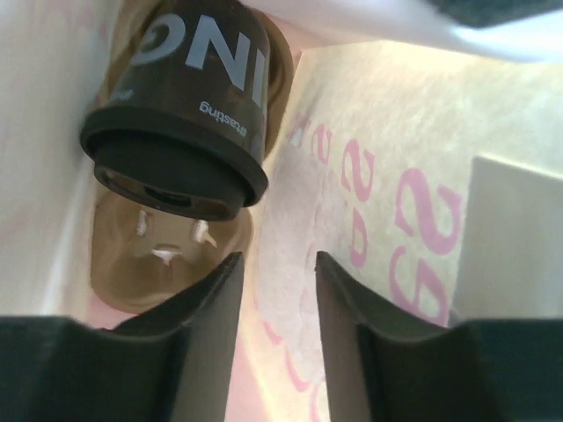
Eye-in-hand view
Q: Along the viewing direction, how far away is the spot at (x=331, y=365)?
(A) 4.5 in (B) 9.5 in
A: A
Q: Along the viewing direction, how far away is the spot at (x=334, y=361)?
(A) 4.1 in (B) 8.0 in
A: A
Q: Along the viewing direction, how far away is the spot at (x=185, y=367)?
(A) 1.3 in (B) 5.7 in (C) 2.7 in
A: C
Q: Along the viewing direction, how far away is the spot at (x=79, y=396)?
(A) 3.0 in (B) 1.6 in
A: B
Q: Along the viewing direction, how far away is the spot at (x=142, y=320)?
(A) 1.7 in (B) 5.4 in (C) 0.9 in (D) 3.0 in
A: D
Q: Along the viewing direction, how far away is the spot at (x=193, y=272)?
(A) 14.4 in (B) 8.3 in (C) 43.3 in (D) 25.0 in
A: B
